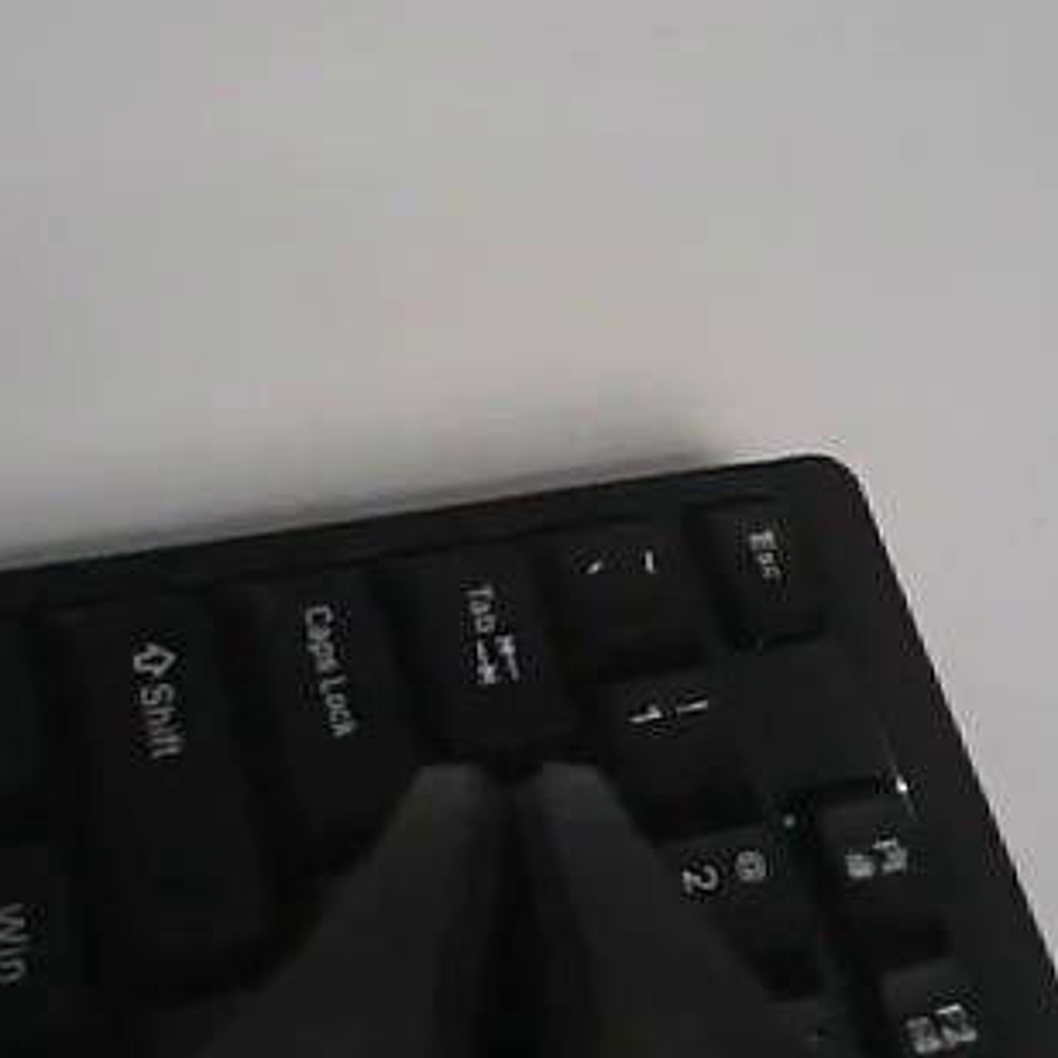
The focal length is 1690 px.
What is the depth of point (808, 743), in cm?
20.0
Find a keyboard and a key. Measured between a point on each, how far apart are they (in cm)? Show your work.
Keyboard: at (18, 822), depth ~ 17.1 cm
Key: at (180, 884), depth ~ 17.1 cm
Offset in the image plane ~ 1.7 cm
Depth offset = 17.1 - 17.1 = 0.0 cm
Straight-line distance = sqrt(offset in the image plane**2 + depth offset**2) = sqrt(1.7**2 + 0.0**2) = 1.7 cm
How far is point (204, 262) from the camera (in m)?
0.23
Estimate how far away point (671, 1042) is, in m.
0.08
